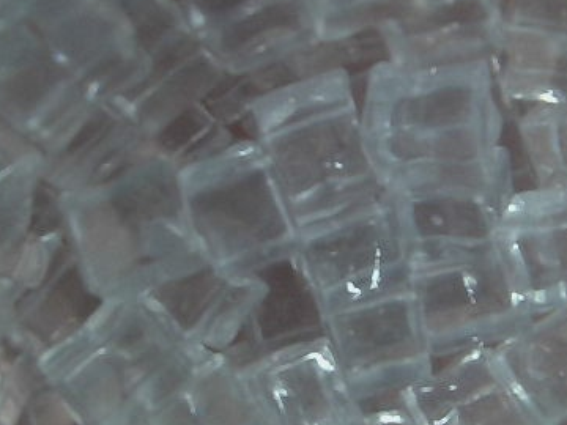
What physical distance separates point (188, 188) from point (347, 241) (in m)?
0.04

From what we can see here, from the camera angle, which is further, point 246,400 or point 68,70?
point 246,400

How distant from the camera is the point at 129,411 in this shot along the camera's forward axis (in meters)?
0.15

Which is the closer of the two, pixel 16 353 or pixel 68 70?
pixel 68 70

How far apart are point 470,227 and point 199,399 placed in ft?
0.23

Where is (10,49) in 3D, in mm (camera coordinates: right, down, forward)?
(-44, -26, 116)

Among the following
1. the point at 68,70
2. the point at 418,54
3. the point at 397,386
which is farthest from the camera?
the point at 397,386

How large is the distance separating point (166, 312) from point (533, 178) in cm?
8.4

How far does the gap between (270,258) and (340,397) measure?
3.6cm

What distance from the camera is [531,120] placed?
0.16m

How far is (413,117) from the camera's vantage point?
15.3cm

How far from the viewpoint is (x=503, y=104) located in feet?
0.51

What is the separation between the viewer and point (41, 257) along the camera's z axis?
144 millimetres

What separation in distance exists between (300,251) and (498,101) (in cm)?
5.3

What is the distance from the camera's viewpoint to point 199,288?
15.4 centimetres

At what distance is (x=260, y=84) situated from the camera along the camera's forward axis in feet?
0.49

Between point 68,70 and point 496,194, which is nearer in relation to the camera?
point 68,70

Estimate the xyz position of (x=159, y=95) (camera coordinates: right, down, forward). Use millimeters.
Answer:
(-24, -22, 139)

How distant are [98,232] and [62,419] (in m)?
0.04

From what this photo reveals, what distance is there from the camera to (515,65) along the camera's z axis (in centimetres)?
15.1

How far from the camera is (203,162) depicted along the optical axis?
150 mm

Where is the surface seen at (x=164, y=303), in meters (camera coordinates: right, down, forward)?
(-0.025, 0.019, 0.152)

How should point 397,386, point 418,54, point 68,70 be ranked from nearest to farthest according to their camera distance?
point 68,70 < point 418,54 < point 397,386
